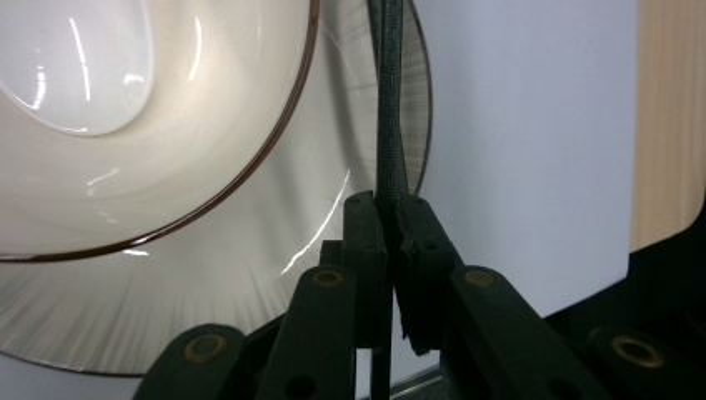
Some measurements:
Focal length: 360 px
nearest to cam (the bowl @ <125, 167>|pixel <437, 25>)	The bowl @ <125, 167>
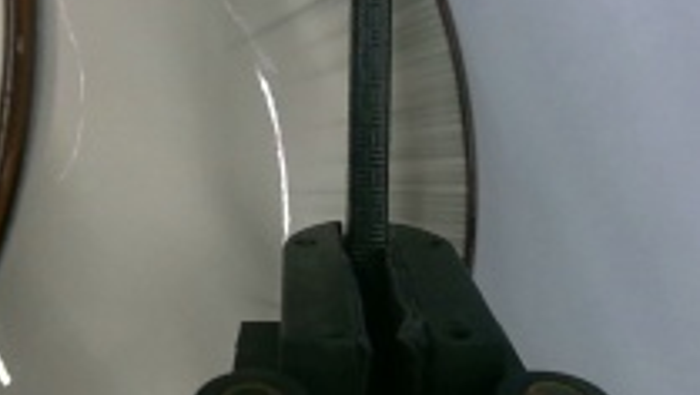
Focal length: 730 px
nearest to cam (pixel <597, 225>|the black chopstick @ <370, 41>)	The black chopstick @ <370, 41>
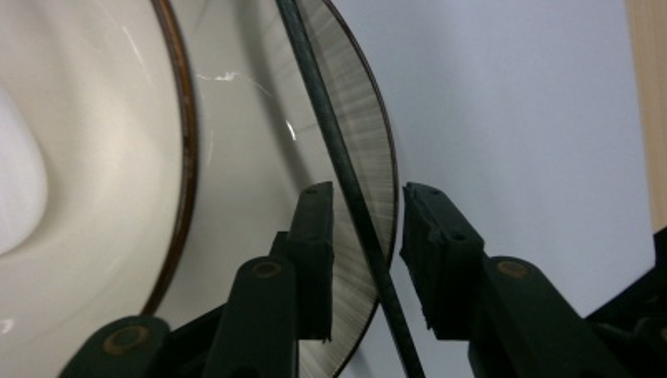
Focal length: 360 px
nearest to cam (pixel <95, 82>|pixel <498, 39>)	Pixel <95, 82>
